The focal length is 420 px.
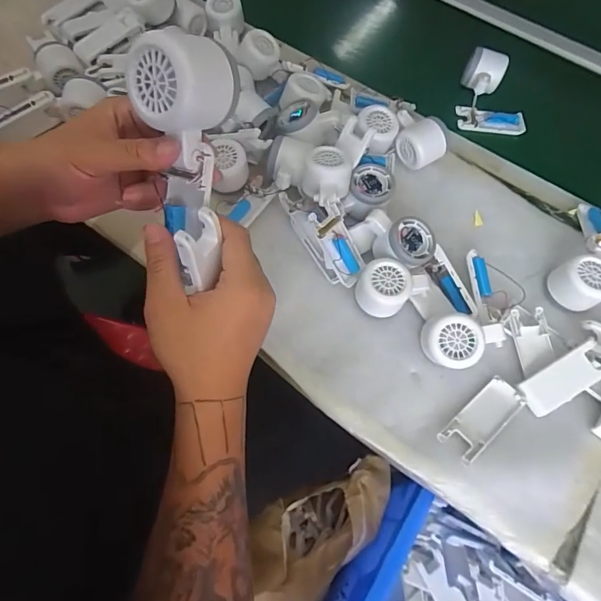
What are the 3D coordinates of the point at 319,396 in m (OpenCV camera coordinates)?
(0.020, 0.102, 0.465)

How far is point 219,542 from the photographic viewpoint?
29.7 cm

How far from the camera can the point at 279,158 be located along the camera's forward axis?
52.5 cm

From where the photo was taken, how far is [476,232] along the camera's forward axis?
0.565m

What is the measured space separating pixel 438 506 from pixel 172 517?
0.393 m

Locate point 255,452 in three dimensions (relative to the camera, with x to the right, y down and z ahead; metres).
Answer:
(-0.059, 0.193, 0.553)

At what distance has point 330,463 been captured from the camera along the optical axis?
1.880 ft

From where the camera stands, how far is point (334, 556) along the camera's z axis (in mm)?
542

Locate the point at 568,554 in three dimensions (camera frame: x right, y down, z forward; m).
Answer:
(0.257, 0.241, 0.431)

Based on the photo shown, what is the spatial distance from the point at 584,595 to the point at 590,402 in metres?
0.180

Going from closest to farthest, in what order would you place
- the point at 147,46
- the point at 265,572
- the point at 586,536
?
the point at 147,46 → the point at 586,536 → the point at 265,572

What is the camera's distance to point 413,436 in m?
0.453

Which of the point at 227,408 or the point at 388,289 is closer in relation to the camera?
the point at 227,408

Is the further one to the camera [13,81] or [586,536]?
[13,81]

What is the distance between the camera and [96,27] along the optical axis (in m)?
0.604

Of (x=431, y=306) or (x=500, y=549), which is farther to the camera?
(x=500, y=549)

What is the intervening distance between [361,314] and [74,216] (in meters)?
0.320

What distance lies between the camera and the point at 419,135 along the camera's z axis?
1.803ft

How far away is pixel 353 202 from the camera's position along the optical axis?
1.717ft

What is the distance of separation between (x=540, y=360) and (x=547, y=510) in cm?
15.1

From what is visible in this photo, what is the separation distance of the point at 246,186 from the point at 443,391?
0.352m

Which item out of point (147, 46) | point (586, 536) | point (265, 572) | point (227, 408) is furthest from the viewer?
point (265, 572)

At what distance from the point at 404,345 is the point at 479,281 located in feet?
0.399
